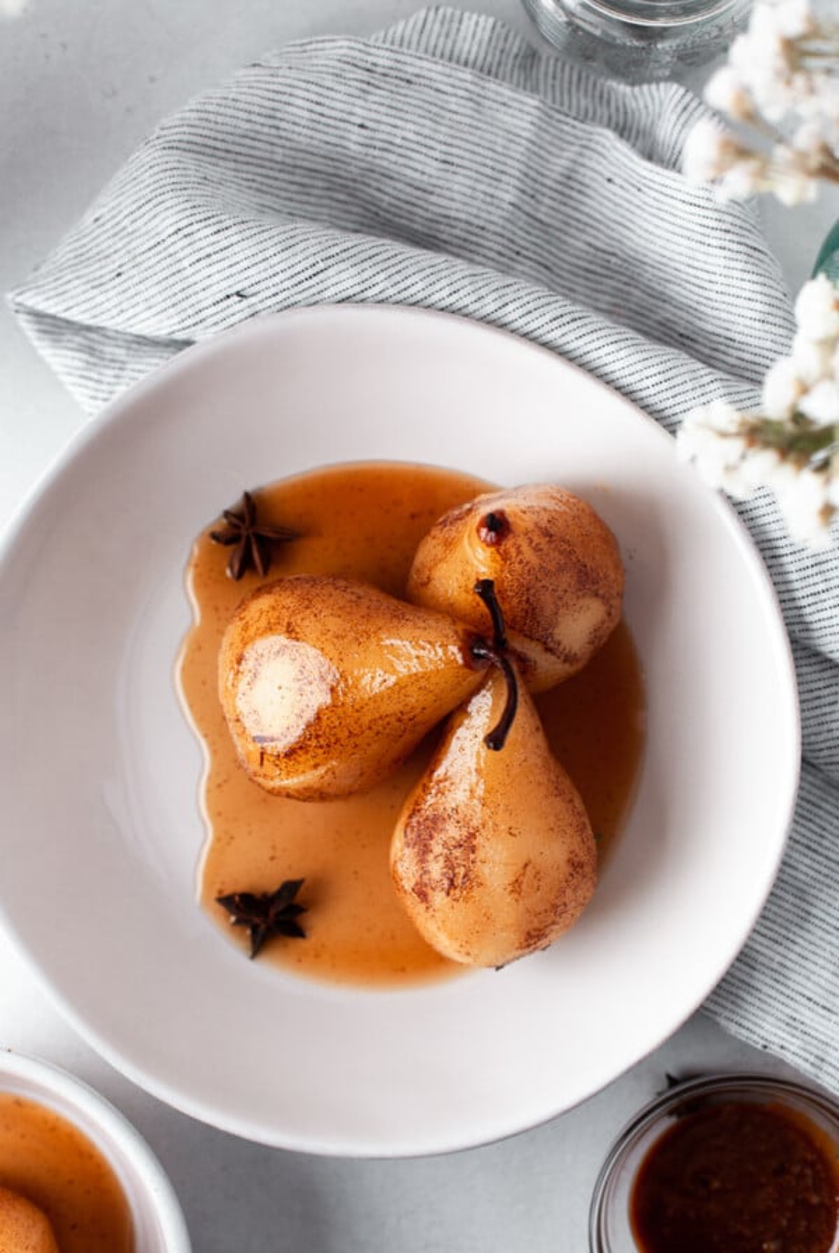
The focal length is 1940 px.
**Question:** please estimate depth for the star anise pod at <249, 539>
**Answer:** Roughly 521 millimeters from the viewpoint.

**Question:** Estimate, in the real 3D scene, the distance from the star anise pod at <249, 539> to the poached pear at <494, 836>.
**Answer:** Straight line: 110 millimeters.

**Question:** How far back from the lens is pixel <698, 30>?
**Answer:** 530 millimeters, roughly.

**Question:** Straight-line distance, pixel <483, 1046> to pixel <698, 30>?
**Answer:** My estimate is 282 millimeters.

